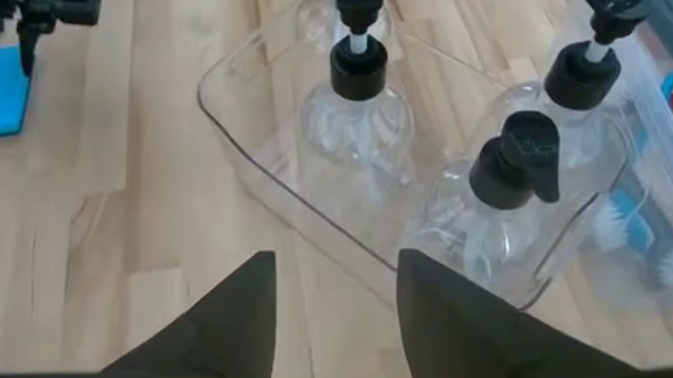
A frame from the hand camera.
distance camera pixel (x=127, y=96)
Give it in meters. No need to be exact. approx. 0.46 m
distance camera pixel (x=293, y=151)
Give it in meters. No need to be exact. approx. 0.44 m
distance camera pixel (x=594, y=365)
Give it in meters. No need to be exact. approx. 0.06 m
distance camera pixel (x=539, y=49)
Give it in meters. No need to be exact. approx. 0.51 m
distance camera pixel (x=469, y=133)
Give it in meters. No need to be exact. approx. 0.45 m
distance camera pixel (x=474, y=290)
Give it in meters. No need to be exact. approx. 0.09 m
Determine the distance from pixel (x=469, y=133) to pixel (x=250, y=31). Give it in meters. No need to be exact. approx. 0.25 m
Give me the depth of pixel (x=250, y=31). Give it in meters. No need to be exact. approx. 0.51 m
